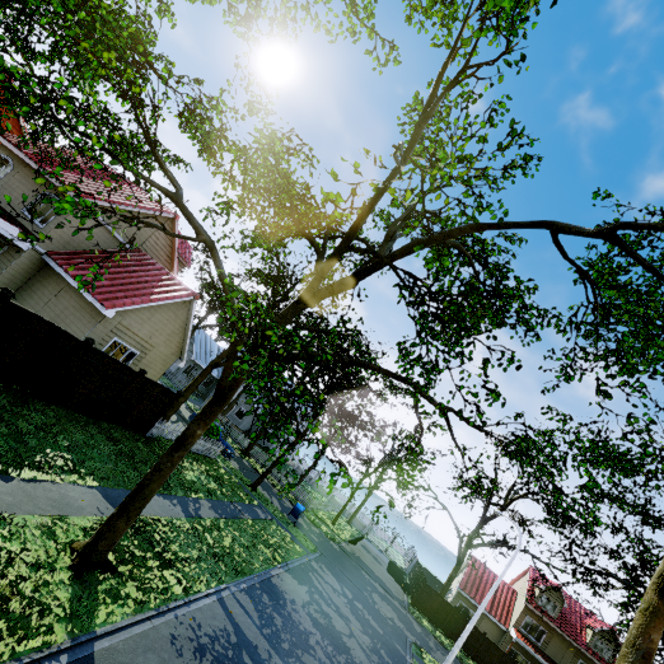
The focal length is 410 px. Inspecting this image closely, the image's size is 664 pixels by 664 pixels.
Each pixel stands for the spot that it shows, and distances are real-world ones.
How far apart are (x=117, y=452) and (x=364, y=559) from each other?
1189 inches

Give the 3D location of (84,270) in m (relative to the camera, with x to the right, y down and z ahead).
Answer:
(-11.88, -2.93, 19.91)

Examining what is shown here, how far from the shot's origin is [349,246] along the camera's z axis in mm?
9083

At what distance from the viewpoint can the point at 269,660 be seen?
10122 mm

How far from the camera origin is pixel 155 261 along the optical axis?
75.9 ft

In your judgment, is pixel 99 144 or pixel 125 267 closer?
pixel 99 144

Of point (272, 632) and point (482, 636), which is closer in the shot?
point (272, 632)

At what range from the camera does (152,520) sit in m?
11.9

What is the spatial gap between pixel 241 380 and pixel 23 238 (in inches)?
191

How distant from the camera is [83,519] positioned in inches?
373

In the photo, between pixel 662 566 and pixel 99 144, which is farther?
pixel 662 566

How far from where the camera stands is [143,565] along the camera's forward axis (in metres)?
9.71

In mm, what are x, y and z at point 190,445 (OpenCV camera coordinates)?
(-3121, 2518, 8937)

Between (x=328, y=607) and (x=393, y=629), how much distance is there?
772 centimetres

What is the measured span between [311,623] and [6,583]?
36.3 feet

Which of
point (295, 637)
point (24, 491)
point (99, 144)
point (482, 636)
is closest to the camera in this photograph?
point (99, 144)

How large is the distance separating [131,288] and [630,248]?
19655 mm

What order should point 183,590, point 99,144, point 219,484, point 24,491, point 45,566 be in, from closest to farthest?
point 99,144 < point 45,566 < point 24,491 < point 183,590 < point 219,484

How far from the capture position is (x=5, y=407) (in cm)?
1108

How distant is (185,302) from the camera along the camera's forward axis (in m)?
21.8

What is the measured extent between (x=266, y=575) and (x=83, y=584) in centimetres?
911

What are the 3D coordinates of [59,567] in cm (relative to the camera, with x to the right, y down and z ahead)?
(-512, 444, 759)

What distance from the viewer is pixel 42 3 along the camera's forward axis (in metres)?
6.17
